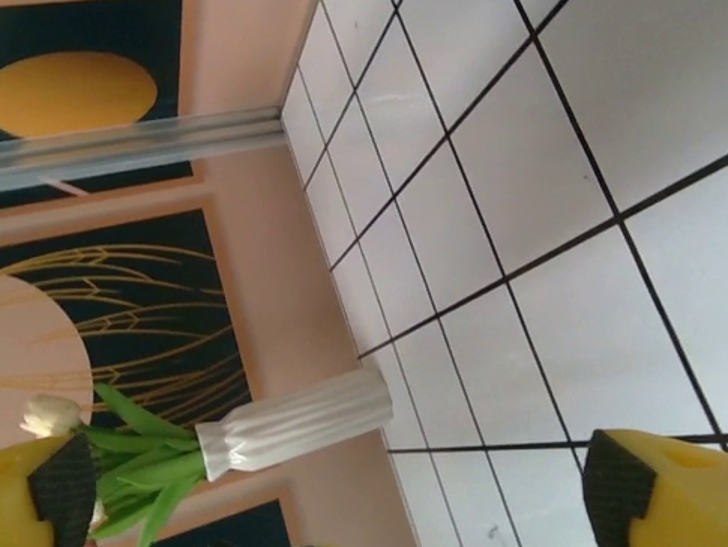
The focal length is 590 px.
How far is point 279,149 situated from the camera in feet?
2.55

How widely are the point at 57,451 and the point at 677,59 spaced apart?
24.6 centimetres

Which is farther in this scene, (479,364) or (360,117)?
(360,117)

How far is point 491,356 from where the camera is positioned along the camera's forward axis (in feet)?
1.32

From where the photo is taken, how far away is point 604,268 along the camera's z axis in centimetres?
29.2

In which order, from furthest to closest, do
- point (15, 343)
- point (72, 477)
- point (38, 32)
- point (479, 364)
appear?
point (15, 343)
point (38, 32)
point (479, 364)
point (72, 477)

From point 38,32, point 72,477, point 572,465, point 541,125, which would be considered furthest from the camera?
point 38,32

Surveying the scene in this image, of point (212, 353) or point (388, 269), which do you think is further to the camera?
point (212, 353)

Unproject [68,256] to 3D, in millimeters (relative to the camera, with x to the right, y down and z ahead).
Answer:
(-340, -19, 659)

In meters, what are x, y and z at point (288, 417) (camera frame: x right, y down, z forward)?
(-0.069, 0.131, 0.545)

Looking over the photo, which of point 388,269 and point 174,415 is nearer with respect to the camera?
point 388,269

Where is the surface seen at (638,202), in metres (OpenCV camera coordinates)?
(0.119, -0.031, 0.265)

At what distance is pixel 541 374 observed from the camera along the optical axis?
35.8 cm

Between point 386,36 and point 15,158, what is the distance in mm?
474

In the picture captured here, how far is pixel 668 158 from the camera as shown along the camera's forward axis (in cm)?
24.5

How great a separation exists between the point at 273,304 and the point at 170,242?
5.72 inches

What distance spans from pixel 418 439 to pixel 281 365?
0.21 m

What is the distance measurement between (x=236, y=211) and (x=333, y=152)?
210mm

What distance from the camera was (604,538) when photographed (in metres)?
0.09

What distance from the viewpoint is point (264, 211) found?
0.74 m

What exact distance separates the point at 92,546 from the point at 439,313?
0.35 metres

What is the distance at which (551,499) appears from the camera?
37.8 cm

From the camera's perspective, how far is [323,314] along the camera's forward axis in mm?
710
